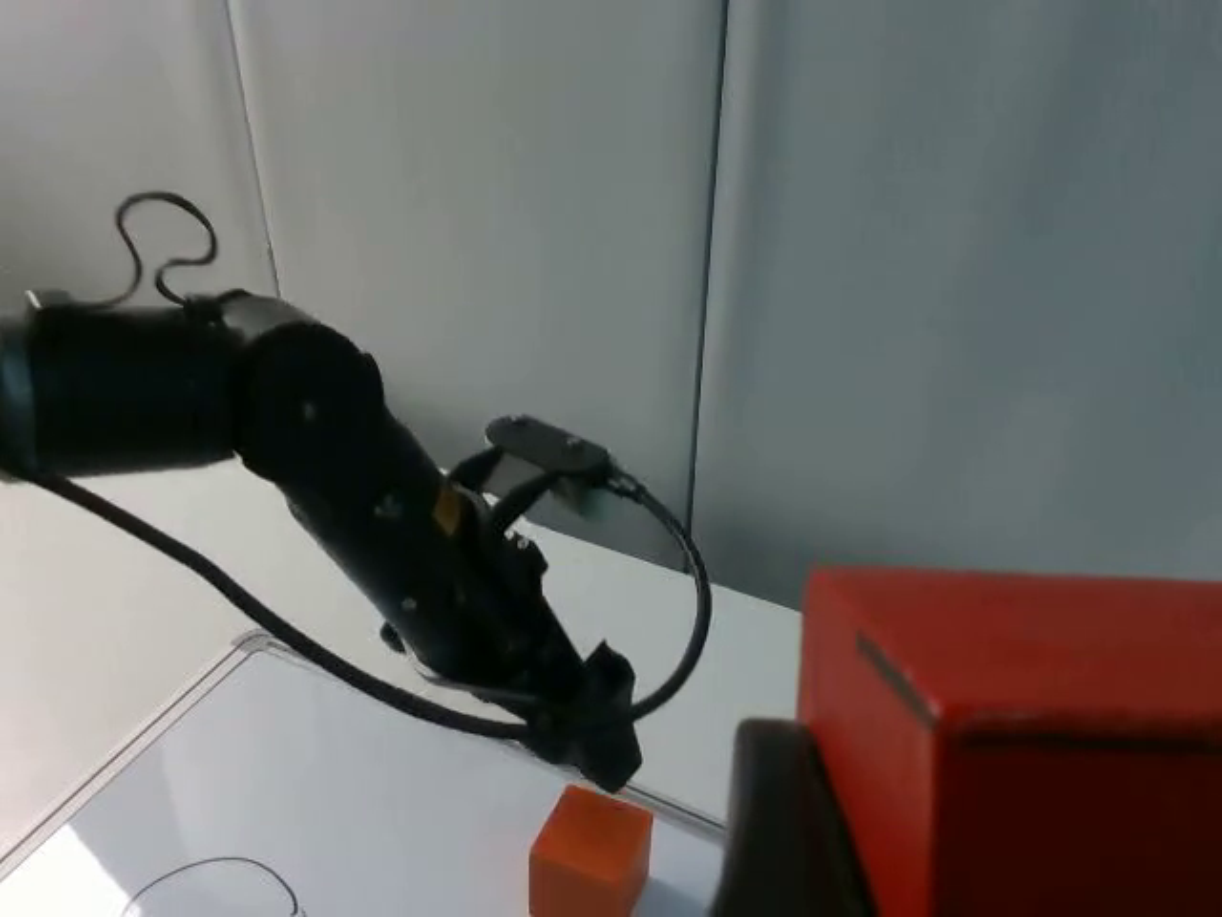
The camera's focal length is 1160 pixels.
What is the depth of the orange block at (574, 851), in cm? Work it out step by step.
Physical span ≈ 6.2 cm
Edges: (532, 849), (648, 857)
Span in pixels = √((648 - 532)² + (857 - 849)²) = 116 px
Distance from the camera = focal length × physical span / span in pixels = 1160 × 6.2 / 116 = 62.0 cm
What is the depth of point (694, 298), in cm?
80.3
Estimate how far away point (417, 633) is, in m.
0.475
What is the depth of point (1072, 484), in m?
0.743
